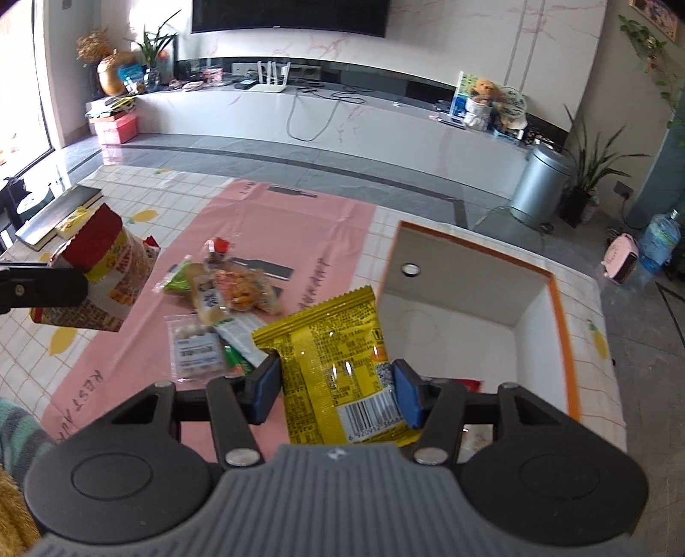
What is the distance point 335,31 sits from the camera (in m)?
1.31

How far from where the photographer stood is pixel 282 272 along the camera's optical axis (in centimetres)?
44.7

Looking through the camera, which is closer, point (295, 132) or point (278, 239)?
point (278, 239)

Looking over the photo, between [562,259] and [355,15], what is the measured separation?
163.1 centimetres

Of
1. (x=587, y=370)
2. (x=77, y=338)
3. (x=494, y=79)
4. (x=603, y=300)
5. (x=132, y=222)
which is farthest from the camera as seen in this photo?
(x=494, y=79)

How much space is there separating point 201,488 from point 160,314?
386 millimetres

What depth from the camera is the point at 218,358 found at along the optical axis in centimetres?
33.0

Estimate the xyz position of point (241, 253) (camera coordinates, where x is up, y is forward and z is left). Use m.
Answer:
(0.052, 0.466, 0.144)

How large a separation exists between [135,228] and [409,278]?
47.1 centimetres

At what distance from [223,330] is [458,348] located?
28.9 centimetres

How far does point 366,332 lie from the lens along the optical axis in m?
0.14

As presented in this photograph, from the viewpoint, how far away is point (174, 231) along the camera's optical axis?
0.49 meters

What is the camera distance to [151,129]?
69.36 inches

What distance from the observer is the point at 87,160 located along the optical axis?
5.118 ft

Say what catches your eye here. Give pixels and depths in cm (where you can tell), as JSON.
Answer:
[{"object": "dark book", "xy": [56, 214]}, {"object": "lemon-print tablecloth", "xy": [137, 189], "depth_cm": 56.9}, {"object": "pink runner", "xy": [300, 223], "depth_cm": 52.6}, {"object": "yellow snack packet", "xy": [338, 356], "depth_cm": 13.1}, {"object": "red packet", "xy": [467, 384]}, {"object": "grey bin", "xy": [540, 189], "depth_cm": 130.0}]

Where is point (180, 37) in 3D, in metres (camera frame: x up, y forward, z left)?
(1.701, 1.481, 1.065)

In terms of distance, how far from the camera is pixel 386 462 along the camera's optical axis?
0.174 ft

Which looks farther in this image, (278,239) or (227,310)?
(278,239)
